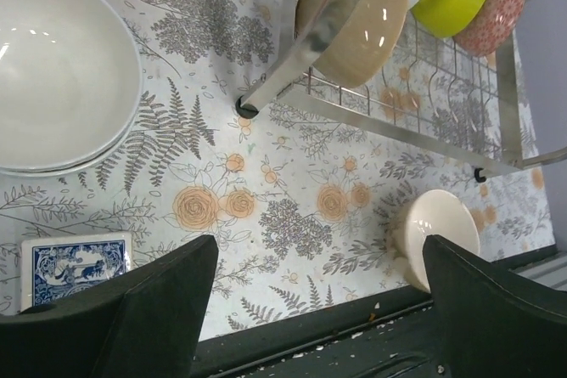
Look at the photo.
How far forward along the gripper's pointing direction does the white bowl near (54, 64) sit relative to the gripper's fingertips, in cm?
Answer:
The forward offset of the white bowl near (54, 64) from the gripper's fingertips along the gripper's pointing direction is 14.2 cm.
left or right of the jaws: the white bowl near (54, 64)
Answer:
Compared with the jaws, the white bowl near (54, 64) is off to the left.
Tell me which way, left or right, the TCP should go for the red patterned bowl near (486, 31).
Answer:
The side of the gripper that the red patterned bowl near (486, 31) is on is the right.
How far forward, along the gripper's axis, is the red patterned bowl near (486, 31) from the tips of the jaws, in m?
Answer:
Moving straight along its axis, the tool tip reaches the level of the red patterned bowl near (486, 31) after 0.355 m.
